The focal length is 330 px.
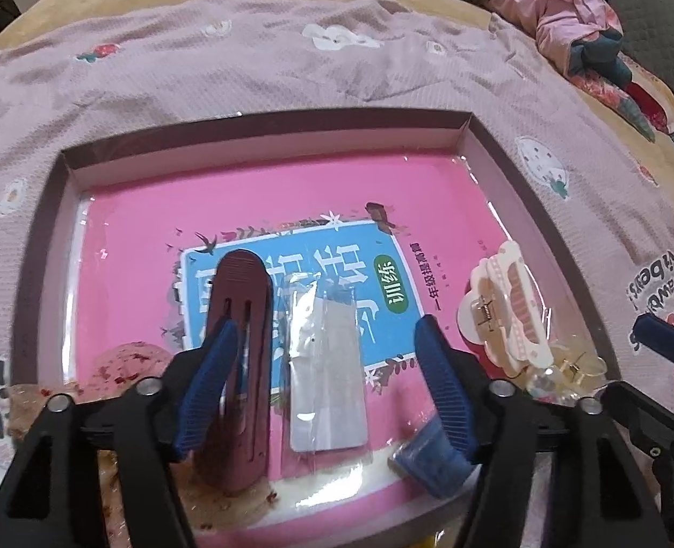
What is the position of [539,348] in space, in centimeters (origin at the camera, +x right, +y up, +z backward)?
(10.7, -4.2, -14.8)

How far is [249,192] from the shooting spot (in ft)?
0.640

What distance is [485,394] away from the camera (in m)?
0.077

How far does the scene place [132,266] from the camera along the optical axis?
15.8 centimetres

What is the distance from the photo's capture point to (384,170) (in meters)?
0.223

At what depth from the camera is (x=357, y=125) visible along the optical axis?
20.7 centimetres

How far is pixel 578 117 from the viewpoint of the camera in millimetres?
342

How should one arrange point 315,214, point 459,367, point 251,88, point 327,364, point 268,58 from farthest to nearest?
1. point 268,58
2. point 251,88
3. point 315,214
4. point 327,364
5. point 459,367

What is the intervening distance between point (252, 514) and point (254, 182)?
183mm

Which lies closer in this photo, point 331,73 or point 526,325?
point 526,325

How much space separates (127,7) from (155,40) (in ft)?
0.911

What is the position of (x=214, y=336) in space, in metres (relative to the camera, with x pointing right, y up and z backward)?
(-0.040, -0.021, -0.102)

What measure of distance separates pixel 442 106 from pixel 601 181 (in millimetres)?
199

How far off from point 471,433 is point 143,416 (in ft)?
0.253

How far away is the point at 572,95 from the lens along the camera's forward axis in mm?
376

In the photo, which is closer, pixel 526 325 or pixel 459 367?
pixel 459 367

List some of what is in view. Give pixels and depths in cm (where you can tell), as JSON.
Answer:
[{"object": "shallow box", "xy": [271, 127], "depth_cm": 19.0}, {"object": "clear plastic sachet", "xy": [327, 372]}, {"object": "maroon hair clip", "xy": [239, 367]}]

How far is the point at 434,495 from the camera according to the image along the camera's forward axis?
11.5 cm
